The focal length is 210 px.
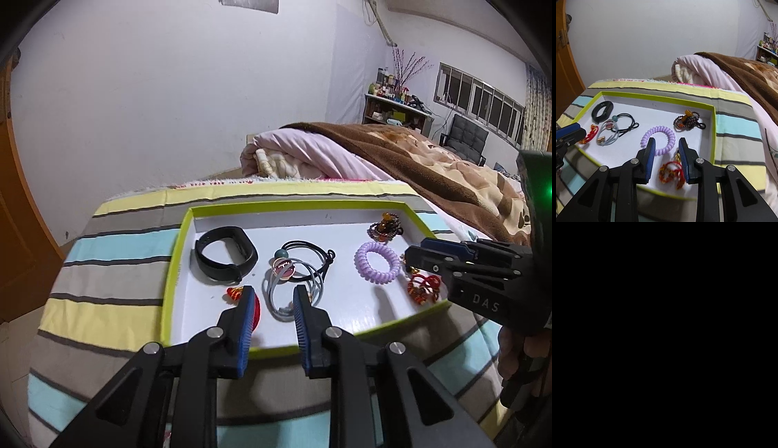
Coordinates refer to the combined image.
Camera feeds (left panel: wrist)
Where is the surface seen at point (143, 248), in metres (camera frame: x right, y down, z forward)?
(-0.145, 0.014, 0.208)

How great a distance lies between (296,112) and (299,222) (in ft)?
4.755

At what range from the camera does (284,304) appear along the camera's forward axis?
170mm

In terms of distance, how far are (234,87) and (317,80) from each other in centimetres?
73.2

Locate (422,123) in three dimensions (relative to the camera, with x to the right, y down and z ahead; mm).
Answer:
(1493, -1124, 1482)

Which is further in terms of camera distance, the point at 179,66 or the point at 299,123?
the point at 179,66

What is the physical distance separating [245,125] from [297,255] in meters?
1.220

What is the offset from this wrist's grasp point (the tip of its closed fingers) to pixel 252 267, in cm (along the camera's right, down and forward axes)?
(-1.7, -0.6, 6.1)

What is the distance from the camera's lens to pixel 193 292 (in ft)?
0.565

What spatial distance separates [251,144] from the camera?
60.1 cm

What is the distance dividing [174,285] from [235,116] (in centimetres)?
122.5

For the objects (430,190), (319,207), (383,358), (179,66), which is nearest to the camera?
(383,358)

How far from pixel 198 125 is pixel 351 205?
1.071 meters

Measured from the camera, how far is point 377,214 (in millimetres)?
254

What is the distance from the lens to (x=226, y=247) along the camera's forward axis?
0.215 metres

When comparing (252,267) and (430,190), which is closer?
(252,267)

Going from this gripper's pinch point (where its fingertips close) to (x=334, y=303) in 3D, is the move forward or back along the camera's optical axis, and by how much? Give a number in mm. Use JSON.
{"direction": "forward", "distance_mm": 41}

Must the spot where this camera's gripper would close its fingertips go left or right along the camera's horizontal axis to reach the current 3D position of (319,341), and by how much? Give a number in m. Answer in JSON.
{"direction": "right", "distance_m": 0.019}

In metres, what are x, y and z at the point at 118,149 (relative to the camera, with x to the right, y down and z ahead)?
(-0.761, -0.430, 0.772)

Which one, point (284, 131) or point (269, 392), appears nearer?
point (269, 392)

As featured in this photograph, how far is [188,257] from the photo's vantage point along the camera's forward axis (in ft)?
0.632

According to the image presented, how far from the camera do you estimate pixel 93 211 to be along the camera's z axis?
0.830 metres

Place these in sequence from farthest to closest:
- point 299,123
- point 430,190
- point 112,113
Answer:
point 112,113 > point 299,123 > point 430,190

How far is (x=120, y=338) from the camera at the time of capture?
5.08 inches

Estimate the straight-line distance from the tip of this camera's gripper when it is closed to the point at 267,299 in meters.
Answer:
0.046

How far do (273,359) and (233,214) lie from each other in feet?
0.495

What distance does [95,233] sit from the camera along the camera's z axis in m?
0.219
